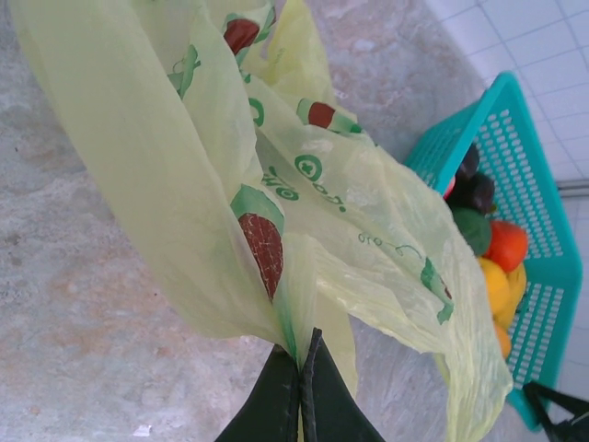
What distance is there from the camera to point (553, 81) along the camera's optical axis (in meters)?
0.568

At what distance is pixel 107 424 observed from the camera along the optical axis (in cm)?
24.0

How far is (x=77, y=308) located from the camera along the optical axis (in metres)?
0.231

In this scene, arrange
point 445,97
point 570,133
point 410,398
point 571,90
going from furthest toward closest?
1. point 570,133
2. point 571,90
3. point 445,97
4. point 410,398

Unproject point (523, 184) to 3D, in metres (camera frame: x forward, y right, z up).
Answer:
(0.471, 0.303, 0.050)

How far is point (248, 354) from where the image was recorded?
306 millimetres

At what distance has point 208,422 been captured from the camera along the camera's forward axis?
28.3 cm

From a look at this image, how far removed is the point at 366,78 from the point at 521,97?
176 millimetres

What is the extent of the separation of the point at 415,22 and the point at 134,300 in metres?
0.465

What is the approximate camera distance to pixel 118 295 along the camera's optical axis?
0.807 feet

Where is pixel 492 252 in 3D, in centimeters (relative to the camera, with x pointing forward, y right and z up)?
(47.0, 26.1, -3.9)

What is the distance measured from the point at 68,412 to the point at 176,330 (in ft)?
0.264

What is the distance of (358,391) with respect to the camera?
385 millimetres

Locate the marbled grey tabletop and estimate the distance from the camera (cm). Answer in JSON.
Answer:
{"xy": [82, 304], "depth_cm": 23.3}

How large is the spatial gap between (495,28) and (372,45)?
23.9 centimetres

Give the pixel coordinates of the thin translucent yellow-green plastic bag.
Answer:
(230, 184)

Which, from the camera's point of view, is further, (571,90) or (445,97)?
(571,90)

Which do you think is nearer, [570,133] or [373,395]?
[373,395]

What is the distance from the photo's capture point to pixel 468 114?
35.5cm
